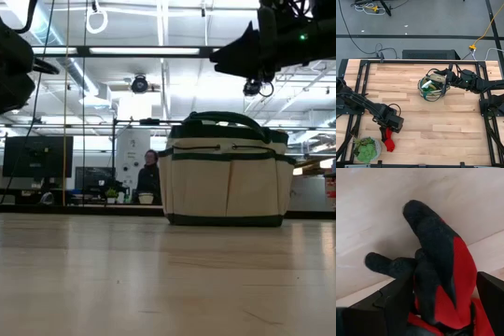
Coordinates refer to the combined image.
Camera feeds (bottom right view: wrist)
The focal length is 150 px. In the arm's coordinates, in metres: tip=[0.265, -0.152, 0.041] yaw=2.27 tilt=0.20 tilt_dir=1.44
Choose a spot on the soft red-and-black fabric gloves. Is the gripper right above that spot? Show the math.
Soft red-and-black fabric gloves: pixel (440, 275)
Spot straight below the gripper: (446, 279)
Error right in the picture ~ -0.007 m
Error up in the picture ~ 0.013 m
Picture right, in the arm's axes = (cos(yaw), sin(yaw)) = (cos(2.27), sin(2.27)) = (-0.644, 0.765)
Picture up, in the arm's axes = (-sin(yaw), cos(yaw)) = (-0.765, -0.644)
Move = error right * picture right + error up * picture up = -0.007 * (-0.644, 0.765) + 0.013 * (-0.765, -0.644) = (-0.005, -0.014) m
New position = tip + move = (0.265, -0.152) + (-0.005, -0.014) = (0.260, -0.166) m
Length of the move = sqrt((-0.005)**2 + (-0.014)**2) = 0.015 m
Lined up (within 0.02 m)? 0.015 < 0.02, so yes
